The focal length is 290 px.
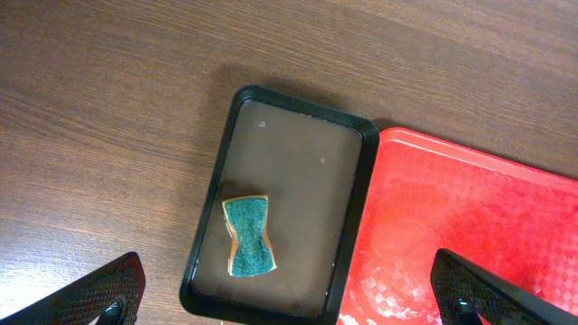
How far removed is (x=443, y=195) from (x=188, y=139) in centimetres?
36.2

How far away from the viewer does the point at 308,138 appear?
1.288ft

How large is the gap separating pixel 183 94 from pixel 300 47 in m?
0.169

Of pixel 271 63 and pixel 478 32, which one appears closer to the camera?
pixel 271 63

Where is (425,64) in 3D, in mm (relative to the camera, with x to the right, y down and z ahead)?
(203, -147, 434)

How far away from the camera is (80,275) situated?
341 millimetres

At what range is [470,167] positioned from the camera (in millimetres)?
429

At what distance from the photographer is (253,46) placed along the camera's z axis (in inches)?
15.52

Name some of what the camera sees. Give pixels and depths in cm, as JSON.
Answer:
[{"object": "black tray", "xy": [289, 162], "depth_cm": 38.7}, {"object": "sponge", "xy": [248, 236], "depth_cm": 34.8}]

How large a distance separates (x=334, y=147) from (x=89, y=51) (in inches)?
13.12

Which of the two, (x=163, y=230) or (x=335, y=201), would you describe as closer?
(x=163, y=230)

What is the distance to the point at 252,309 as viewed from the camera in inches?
14.33

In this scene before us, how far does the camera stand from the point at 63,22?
0.358 meters

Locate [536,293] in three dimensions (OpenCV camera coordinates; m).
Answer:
(0.368, 0.195, 0.433)

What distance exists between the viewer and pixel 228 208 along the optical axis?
1.130 ft

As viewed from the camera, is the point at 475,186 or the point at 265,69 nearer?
the point at 265,69

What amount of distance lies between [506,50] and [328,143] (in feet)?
1.098

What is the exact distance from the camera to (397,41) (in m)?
0.430
